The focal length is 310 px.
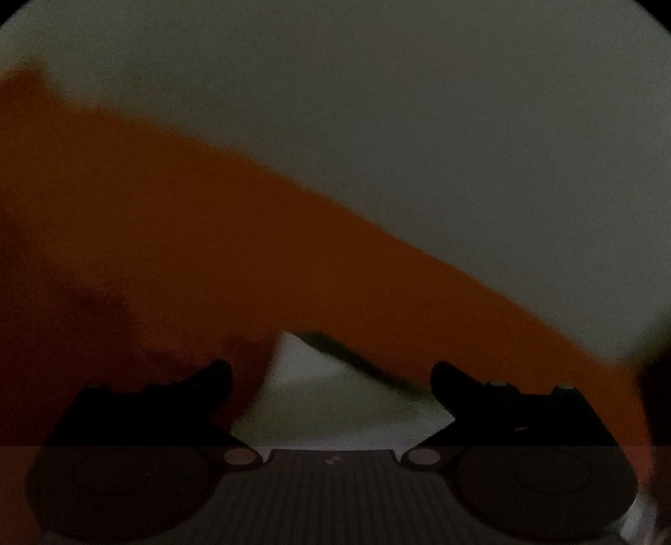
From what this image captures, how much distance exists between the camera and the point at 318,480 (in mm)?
55

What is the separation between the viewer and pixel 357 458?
0.202ft

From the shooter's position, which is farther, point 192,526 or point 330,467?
point 330,467

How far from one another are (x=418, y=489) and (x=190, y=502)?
0.142ft

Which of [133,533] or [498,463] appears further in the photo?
[498,463]

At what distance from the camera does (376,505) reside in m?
0.048

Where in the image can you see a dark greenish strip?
[357, 356]

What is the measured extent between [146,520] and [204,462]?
2.1 cm

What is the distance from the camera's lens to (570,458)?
5.0 cm

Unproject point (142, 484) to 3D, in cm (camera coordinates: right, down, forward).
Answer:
(-3.9, 3.7, 4.6)

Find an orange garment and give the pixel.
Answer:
[176,235]

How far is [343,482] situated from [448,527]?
23 mm

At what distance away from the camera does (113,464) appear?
4.9 cm

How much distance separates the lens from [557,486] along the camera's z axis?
0.043 metres

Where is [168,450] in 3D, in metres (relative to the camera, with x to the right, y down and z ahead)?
(-0.038, 0.035, 0.059)

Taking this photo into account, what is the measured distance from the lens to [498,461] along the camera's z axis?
0.181 feet

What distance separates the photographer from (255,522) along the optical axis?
0.043m
